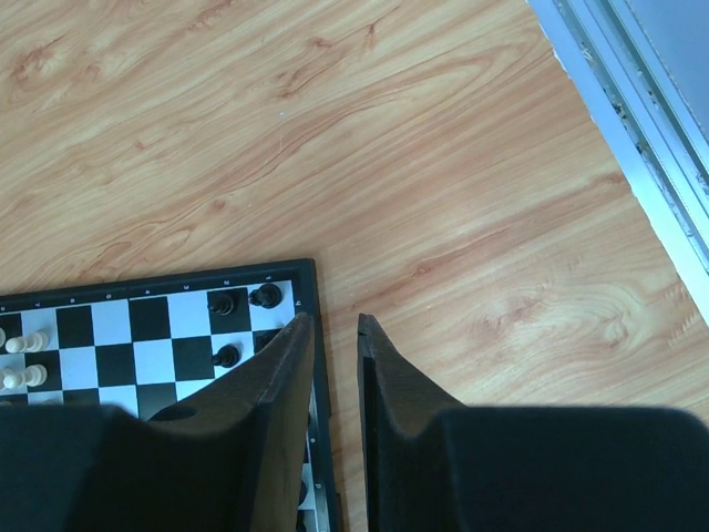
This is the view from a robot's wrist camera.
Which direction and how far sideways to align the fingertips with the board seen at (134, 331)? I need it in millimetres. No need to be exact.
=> Left 157 millimeters
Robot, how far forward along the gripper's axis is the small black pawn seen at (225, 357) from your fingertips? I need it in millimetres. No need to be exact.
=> 84 millimeters
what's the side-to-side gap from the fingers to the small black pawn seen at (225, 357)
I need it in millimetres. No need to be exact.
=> Left 84 millimeters
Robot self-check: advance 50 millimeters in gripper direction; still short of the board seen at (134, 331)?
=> Yep
